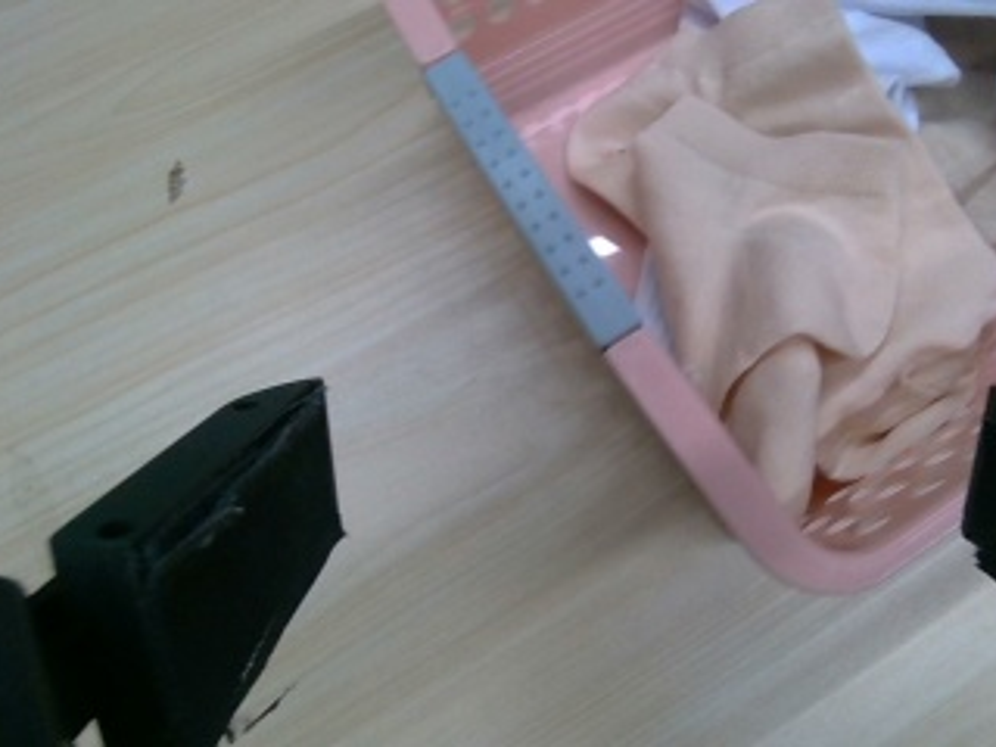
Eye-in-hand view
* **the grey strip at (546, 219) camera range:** 14.4 centimeters
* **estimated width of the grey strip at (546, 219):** 1.1 centimeters
